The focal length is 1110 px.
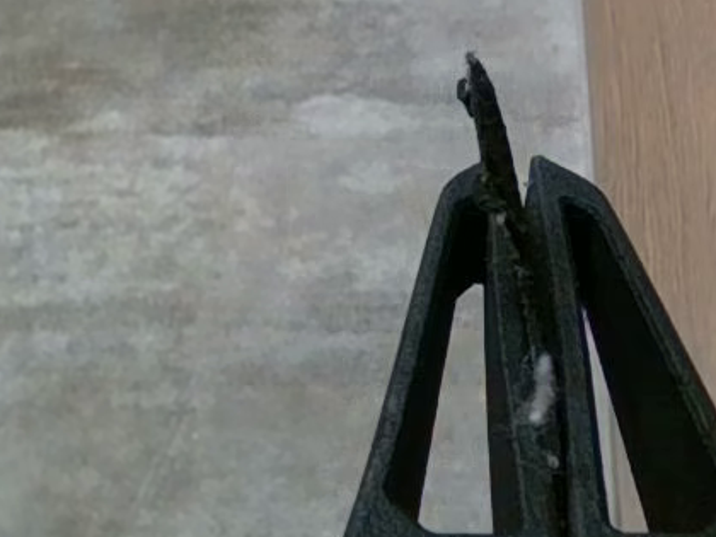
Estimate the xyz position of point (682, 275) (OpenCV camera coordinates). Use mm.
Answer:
(363, 6, 1217)

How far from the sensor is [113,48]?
1.57 metres

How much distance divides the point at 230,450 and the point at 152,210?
0.36 m

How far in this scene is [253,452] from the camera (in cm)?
113.1

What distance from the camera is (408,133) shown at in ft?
4.60

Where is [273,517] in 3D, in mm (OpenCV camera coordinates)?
(-81, 240, 1084)

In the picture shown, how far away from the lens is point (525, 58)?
1.47 m

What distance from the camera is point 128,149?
143.6cm

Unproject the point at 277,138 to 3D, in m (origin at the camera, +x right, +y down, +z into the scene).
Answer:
(-0.102, -0.168, 1.417)

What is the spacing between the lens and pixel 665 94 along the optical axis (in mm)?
1406

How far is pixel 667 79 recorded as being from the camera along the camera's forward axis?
4.674ft

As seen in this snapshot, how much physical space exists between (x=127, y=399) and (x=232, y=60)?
0.55m

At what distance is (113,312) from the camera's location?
4.157ft

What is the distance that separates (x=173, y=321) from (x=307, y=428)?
21.6 centimetres

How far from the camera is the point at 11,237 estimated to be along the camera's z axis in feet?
4.45
